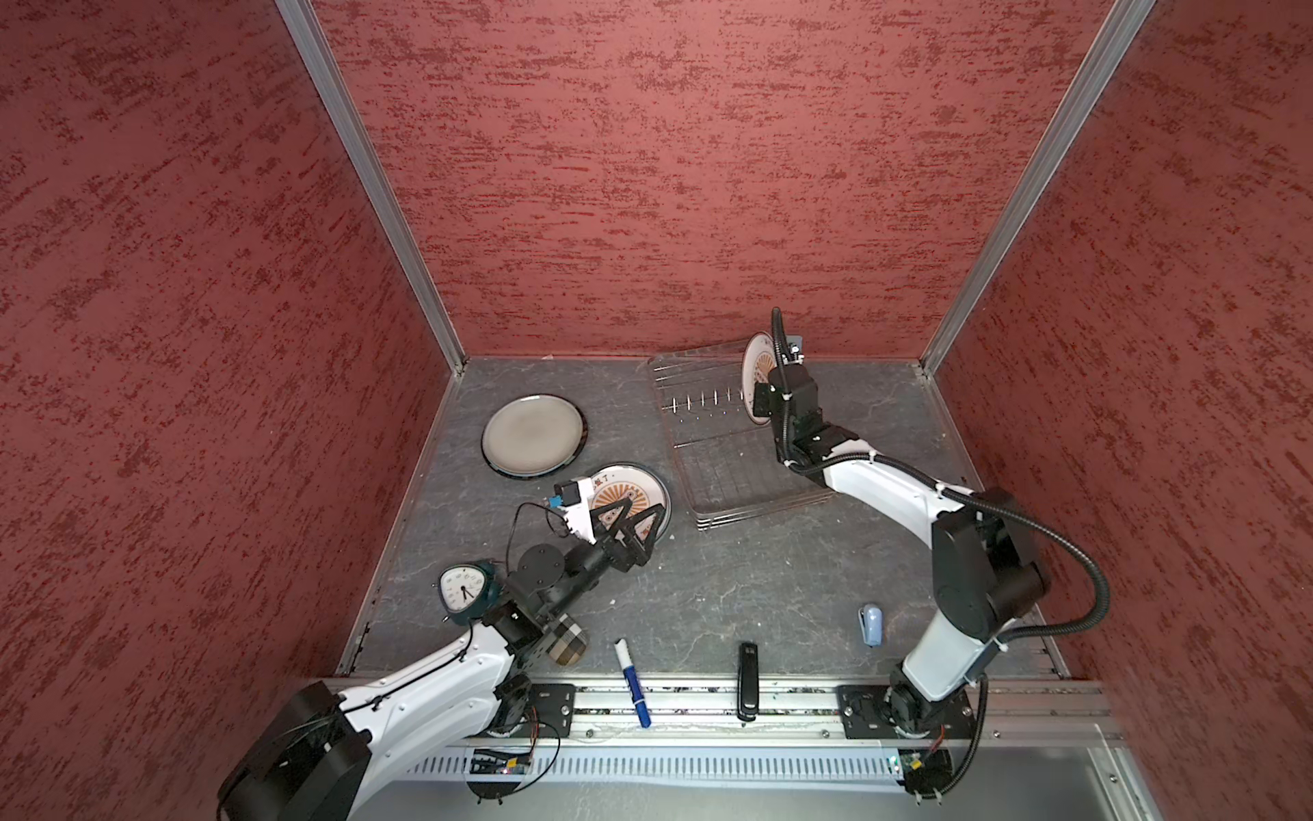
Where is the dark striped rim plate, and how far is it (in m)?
(529, 436), 1.055 m
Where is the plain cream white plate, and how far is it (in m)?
(531, 436), 1.057 m
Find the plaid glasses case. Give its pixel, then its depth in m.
(569, 641), 0.786 m
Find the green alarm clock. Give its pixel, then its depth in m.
(469, 590), 0.832 m
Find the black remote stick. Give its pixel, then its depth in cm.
(747, 655), 78.3 cm
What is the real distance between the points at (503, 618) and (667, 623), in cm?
31.0
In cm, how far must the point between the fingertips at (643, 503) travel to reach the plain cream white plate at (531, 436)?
39.7
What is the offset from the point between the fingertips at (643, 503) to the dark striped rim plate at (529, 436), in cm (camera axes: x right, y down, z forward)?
-26.0, -8.7, 28.8
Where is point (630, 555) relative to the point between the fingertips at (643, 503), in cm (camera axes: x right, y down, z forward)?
-1.4, 5.9, -7.2
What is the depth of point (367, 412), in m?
0.905
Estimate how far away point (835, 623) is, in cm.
84.7
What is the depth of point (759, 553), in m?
0.925
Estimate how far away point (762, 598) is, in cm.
87.1
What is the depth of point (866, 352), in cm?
128.9
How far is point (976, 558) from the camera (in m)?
0.473
